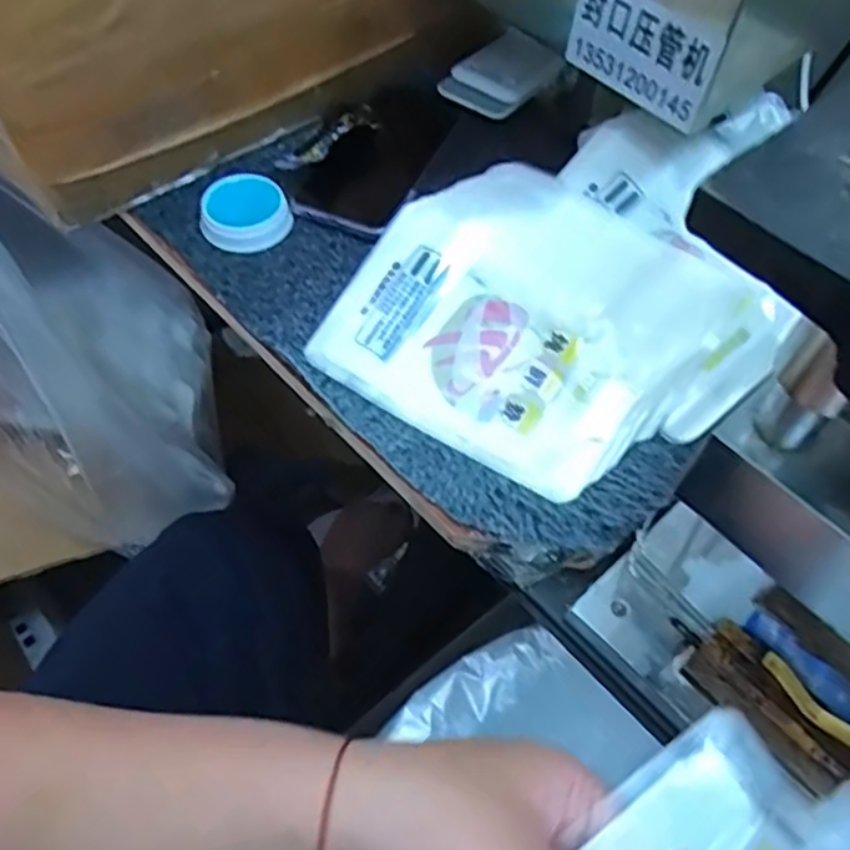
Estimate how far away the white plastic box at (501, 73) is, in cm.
63.3
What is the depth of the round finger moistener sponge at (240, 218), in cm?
54.5
